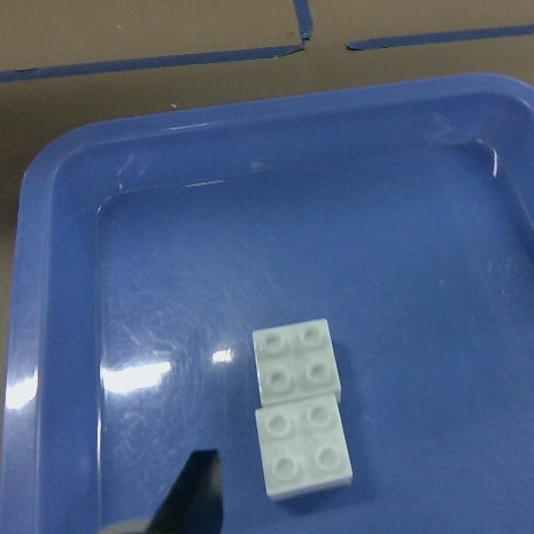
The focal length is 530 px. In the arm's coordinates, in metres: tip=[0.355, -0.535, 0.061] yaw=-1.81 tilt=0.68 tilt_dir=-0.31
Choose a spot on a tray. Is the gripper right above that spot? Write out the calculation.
Tray: at (434, 216)
Going straight down, the gripper lands at: (364, 497)
Error right in the picture ≈ 0.042 m
Error up in the picture ≈ 0.136 m
Picture right, in the arm's axes = (cos(yaw), sin(yaw)) = (cos(-1.81), sin(-1.81)) = (-0.237, -0.972)
Picture up, in the arm's axes = (-sin(yaw), cos(yaw)) = (0.972, -0.237)
Move = error right × picture right + error up × picture up = 0.042 × (-0.237, -0.972) + 0.136 × (0.972, -0.237) = (0.122, -0.073) m
Goal = tip + move = (0.355, -0.535) + (0.122, -0.073) = (0.477, -0.608) m
Length of the move = √(0.122² + (-0.073)²) = 0.142 m
Lined up (within 0.02 m)? 0.142 ≥ 0.02, so no
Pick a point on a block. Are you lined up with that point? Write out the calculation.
Block: at (304, 451)
Going straight down, the gripper lands at: (364, 497)
Error right in the picture ≈ -0.024 m
Error up in the picture ≈ 0.013 m
Picture right, in the arm's axes = (cos(yaw), sin(yaw)) = (cos(-1.81), sin(-1.81)) = (-0.237, -0.972)
Picture up, in the arm's axes = (-sin(yaw), cos(yaw)) = (0.972, -0.237)
Move = error right × picture right + error up × picture up = -0.024 × (-0.237, -0.972) + 0.013 × (0.972, -0.237) = (0.018, 0.020) m
Goal = tip + move = (0.355, -0.535) + (0.018, 0.020) = (0.373, -0.515) m
Length of the move = √(0.018² + 0.020²) = 0.027 m
Lined up (within 0.02 m)? 0.027 ≥ 0.02, so no
